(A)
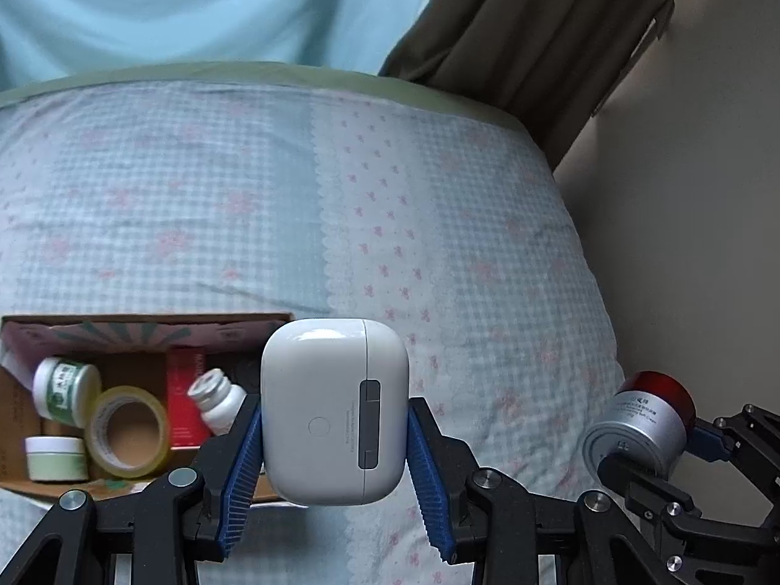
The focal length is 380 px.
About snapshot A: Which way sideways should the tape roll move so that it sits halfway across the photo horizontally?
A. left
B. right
B
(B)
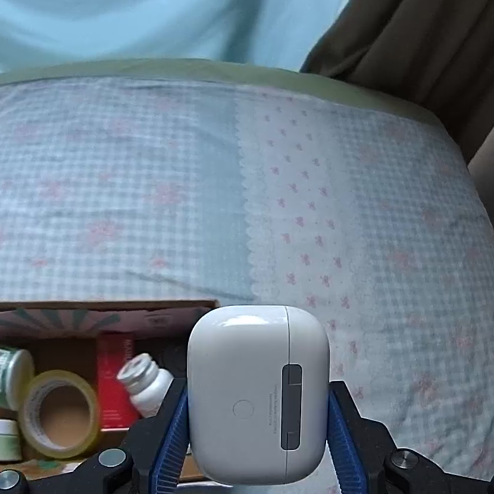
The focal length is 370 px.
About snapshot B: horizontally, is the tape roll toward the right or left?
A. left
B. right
A
